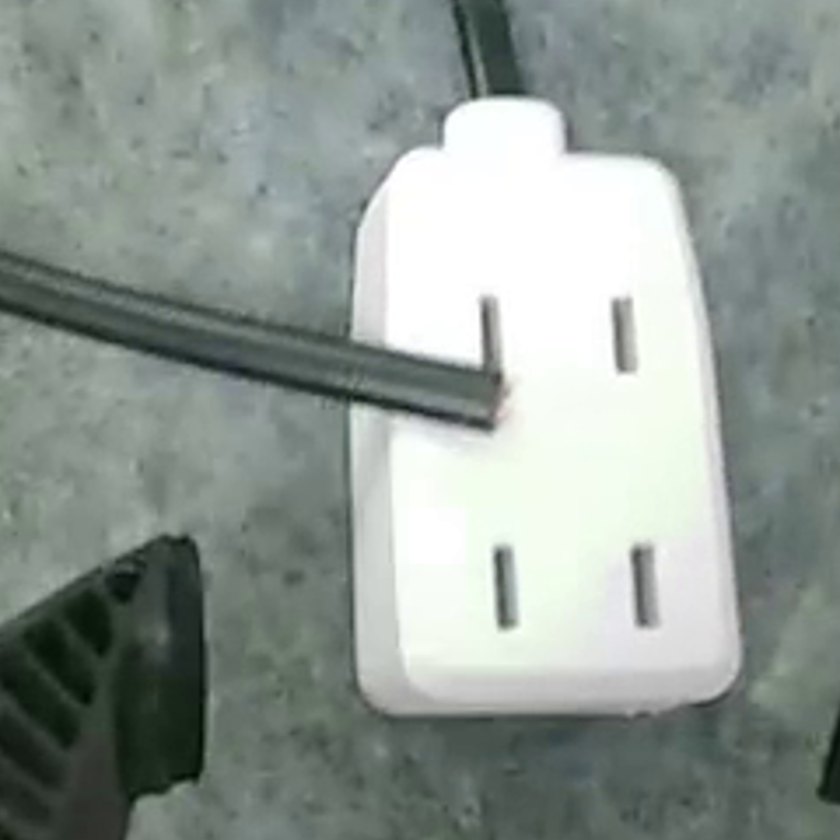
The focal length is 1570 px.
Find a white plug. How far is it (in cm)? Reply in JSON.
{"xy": [544, 558], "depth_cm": 13.2}
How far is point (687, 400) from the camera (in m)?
0.137
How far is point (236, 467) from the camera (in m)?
0.148
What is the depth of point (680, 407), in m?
0.137
